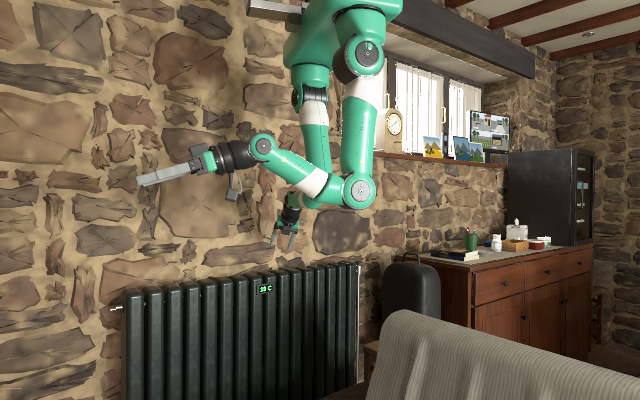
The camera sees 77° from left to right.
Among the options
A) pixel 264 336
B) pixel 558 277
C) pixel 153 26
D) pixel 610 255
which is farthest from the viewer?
pixel 610 255

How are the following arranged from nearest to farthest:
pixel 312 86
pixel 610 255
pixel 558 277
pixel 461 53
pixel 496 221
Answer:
pixel 312 86 → pixel 558 277 → pixel 461 53 → pixel 496 221 → pixel 610 255

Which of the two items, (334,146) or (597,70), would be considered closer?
(334,146)

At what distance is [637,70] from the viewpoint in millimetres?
3077

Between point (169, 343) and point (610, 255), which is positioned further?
point (610, 255)

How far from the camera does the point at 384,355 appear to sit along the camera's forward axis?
1260 mm

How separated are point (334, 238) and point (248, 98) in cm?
77.1

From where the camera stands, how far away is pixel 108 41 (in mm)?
1341

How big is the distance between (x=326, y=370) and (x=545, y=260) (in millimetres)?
1485

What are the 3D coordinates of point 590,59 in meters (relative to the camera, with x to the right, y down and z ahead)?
(2.248, -1.168, 3.337)

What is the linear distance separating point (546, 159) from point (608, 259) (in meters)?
1.190

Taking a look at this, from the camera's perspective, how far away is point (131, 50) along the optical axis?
4.526ft

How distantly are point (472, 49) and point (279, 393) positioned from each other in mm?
2371

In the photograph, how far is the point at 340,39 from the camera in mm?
965

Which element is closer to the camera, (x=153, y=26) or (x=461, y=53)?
(x=153, y=26)

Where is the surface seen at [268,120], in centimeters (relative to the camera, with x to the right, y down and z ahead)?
(-22.2, -34.3, 173.3)

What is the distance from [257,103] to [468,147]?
1.690 metres

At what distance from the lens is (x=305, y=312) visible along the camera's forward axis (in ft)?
5.549

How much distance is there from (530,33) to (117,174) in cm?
309.0

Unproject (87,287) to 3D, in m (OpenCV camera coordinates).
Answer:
(-0.757, 0.285, 1.308)

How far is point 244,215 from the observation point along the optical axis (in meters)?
1.668

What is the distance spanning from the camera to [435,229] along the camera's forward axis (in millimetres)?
2496

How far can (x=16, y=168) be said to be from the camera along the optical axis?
3.919 feet
